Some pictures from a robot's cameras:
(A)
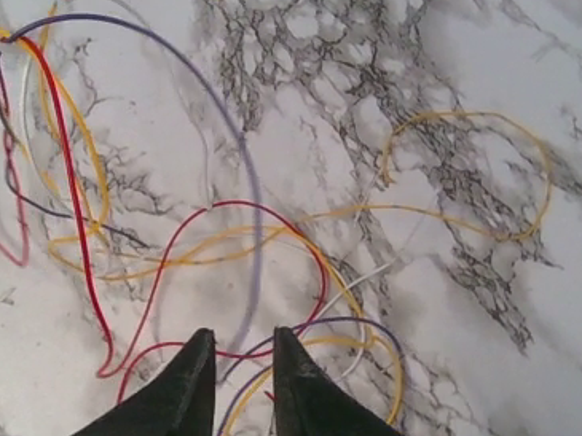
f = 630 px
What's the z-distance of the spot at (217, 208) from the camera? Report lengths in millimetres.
371 millimetres or so.
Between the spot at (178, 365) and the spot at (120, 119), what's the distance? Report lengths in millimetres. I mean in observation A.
Roughly 307 millimetres.
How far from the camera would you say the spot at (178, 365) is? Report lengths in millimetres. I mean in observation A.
Its depth is about 118 millimetres.
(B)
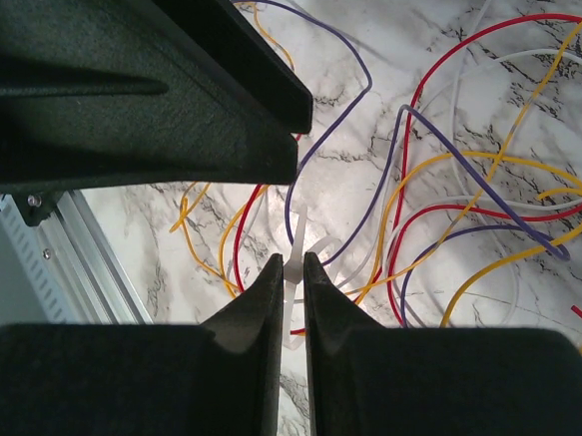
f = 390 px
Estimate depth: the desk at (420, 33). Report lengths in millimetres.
188 millimetres, roughly.
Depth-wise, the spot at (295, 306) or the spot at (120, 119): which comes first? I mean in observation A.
The spot at (295, 306) is in front.
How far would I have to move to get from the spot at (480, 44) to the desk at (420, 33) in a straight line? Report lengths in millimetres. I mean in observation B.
About 29 millimetres.
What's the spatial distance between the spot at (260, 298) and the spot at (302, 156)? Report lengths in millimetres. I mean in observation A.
95 millimetres or so.
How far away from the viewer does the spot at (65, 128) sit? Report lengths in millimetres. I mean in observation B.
Roughly 94 millimetres.
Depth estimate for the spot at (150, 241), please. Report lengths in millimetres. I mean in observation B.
296 millimetres, roughly.
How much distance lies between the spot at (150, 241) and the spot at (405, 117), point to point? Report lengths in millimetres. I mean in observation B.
203 millimetres
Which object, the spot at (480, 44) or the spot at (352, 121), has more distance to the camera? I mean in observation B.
The spot at (352, 121) is more distant.
